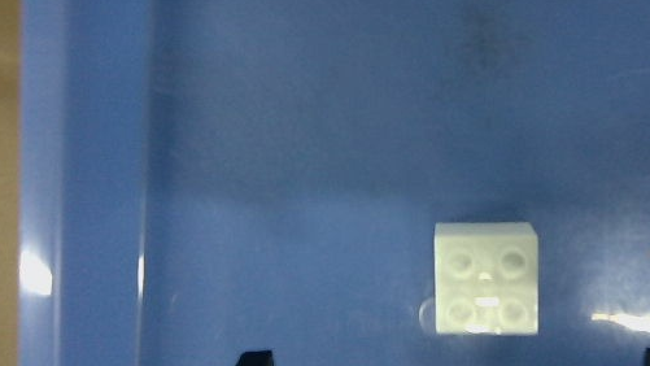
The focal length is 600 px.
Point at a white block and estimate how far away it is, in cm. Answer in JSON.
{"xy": [484, 261], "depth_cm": 17.9}
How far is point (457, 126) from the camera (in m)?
0.196
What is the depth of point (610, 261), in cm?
19.7
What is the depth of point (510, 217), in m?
0.198
